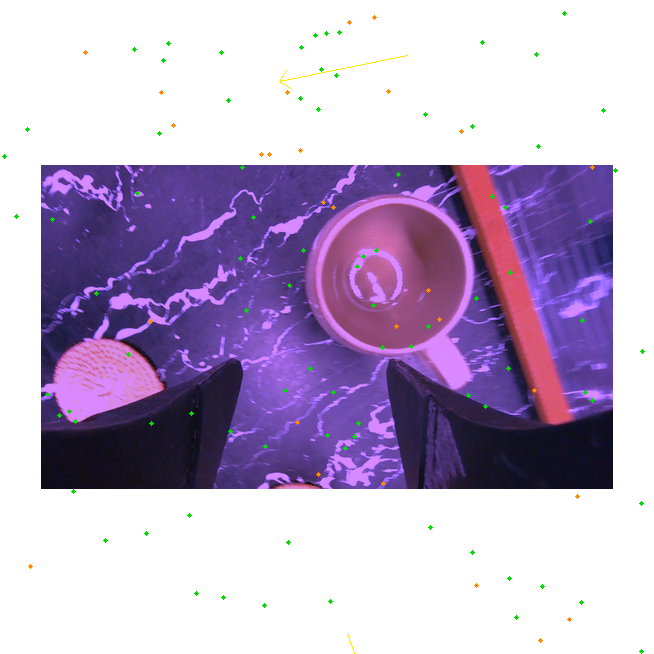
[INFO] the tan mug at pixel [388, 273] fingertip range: 11.8 centimeters
